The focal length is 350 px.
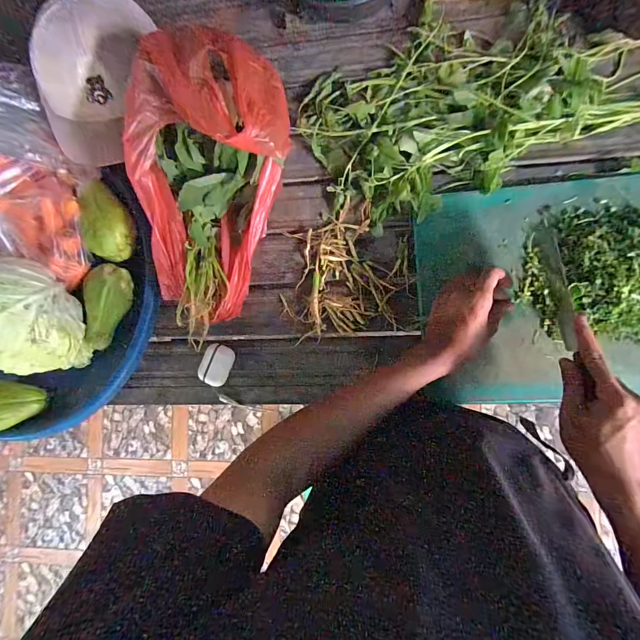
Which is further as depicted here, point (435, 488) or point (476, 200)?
point (476, 200)

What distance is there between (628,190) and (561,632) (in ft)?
1.689

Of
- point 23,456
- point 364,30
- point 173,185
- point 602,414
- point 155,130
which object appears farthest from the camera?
point 23,456

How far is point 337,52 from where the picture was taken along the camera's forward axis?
55.3cm

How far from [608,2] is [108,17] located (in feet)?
2.212

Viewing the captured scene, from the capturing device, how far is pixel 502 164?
0.488 m

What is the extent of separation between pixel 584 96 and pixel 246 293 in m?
0.528

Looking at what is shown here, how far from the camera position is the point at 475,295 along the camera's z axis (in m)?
0.406

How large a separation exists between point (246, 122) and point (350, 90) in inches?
9.38

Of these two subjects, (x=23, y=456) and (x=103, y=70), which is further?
(x=23, y=456)

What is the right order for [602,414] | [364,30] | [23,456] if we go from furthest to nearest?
[23,456] > [364,30] > [602,414]

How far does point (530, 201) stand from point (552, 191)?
0.033 meters

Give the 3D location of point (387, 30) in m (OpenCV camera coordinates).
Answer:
(0.105, -0.451, 0.536)

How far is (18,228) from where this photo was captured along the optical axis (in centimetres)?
50.0

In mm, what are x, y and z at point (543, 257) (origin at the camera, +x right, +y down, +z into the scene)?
(301, -84, 464)

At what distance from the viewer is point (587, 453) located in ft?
1.153

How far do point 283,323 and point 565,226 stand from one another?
0.414 metres

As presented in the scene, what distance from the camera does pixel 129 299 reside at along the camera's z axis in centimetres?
53.8

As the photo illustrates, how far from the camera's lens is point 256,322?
52.7 centimetres

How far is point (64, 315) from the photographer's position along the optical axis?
0.487 meters

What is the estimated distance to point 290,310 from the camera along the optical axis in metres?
0.527

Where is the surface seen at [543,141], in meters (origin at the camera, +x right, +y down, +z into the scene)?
(0.312, -0.249, 0.481)

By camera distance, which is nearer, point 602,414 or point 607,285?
point 602,414
